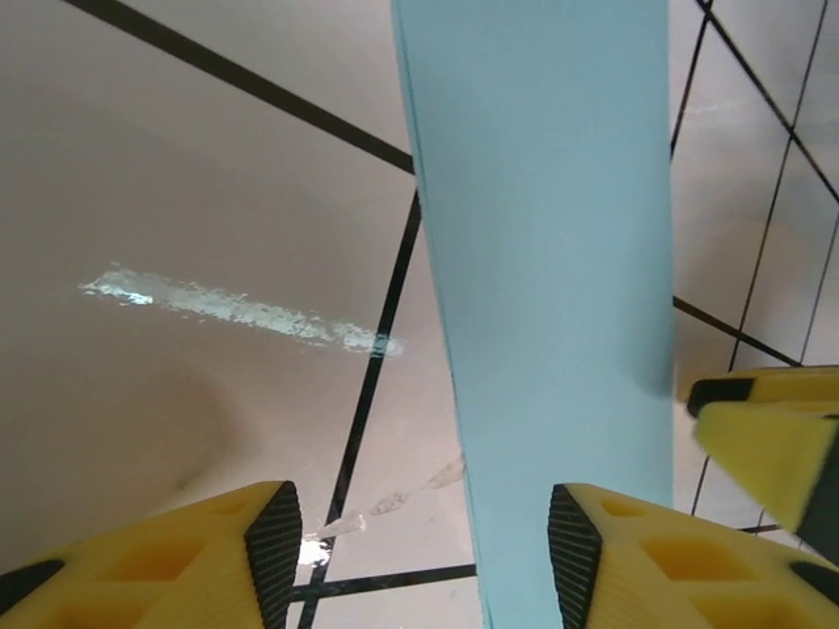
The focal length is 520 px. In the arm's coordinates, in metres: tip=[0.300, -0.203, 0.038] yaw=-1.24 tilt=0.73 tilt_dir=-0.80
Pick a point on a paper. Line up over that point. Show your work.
Paper: at (549, 262)
Going straight down, the gripper lands at: (339, 450)
Offset right in the image ≈ 0.071 m
Offset up in the image ≈ 0.040 m
Image right, in the arm's axes = (cos(yaw), sin(yaw)) = (cos(-1.24), sin(-1.24)) = (0.325, -0.946)
Image up, in the arm's axes = (-sin(yaw), cos(yaw)) = (0.946, 0.325)
Move = offset right × image right + offset up × image up = 0.071 × (0.325, -0.946) + 0.040 × (0.946, 0.325) = (0.061, -0.054) m
Target = tip + move = (0.300, -0.203) + (0.061, -0.054) = (0.361, -0.257) m
Distance to move = √(0.061² + (-0.054)²) = 0.081 m
Lined up before moving (within 0.02 m)? 0.081 ≥ 0.02, so no
